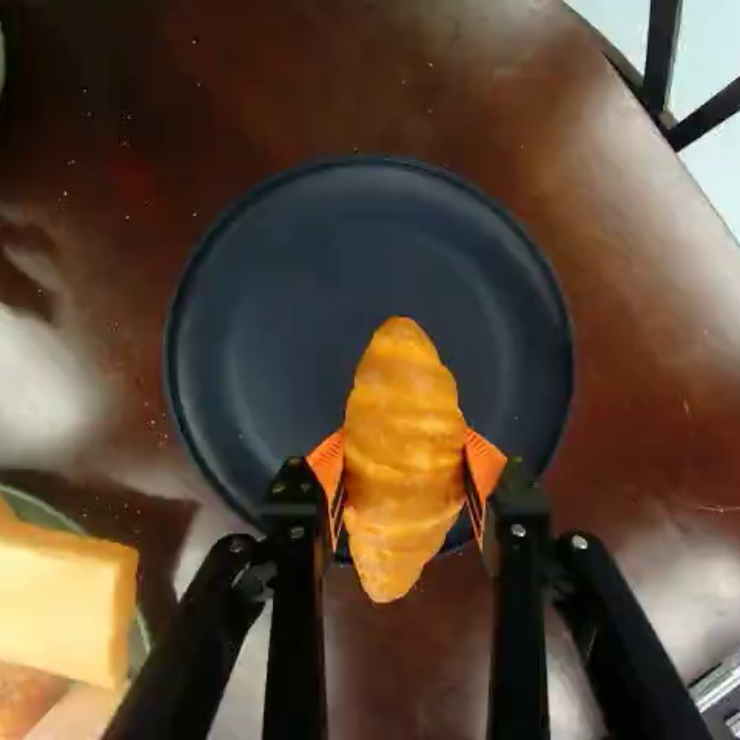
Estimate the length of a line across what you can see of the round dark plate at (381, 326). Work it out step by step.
Physical size ≈ 25.2 cm
Edge pixels: (165, 364), (560, 295)
Size in the image = √((560 - 165)² + (364 - 295)²) = 401 px
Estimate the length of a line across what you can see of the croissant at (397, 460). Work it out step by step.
Physical size ≈ 5.0 cm
Edge pixels: (346, 460), (461, 460)
Size in the image = 461 - 346 = 115 px
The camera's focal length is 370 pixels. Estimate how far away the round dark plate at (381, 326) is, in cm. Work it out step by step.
Depth = focal length · physical size / size in the image = 370 · 25.2 / 401 = 23.3 cm
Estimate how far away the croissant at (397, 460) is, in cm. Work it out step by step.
Depth = focal length · physical size / size in the image = 370 · 5.0 / 115 = 16.1 cm
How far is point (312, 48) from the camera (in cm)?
22.3
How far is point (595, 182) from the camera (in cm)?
22.6
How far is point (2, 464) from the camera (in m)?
0.271
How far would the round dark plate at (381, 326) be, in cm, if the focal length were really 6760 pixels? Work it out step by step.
Depth = focal length · physical size / size in the image = 6760 · 25.2 / 401 = 424.8 cm
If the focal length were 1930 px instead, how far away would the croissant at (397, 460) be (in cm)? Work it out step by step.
Depth = focal length · physical size / size in the image = 1930 · 5.0 / 115 = 83.9 cm
